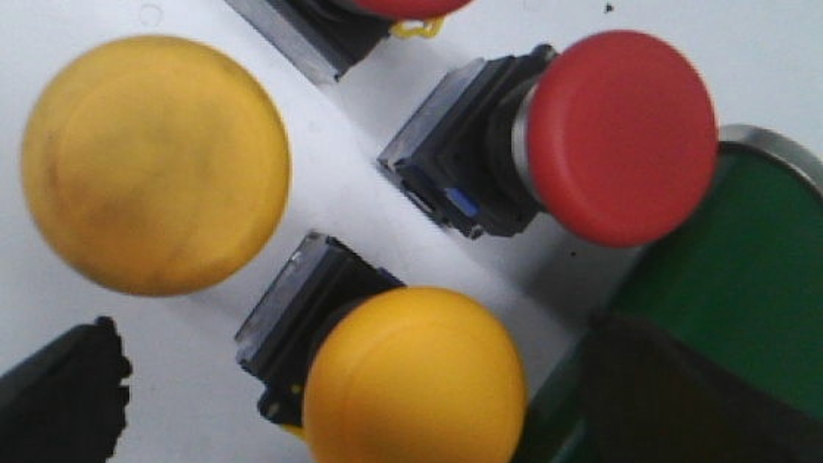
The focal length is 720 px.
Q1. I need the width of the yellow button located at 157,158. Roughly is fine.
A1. The yellow button located at 157,158: about 4 cm.

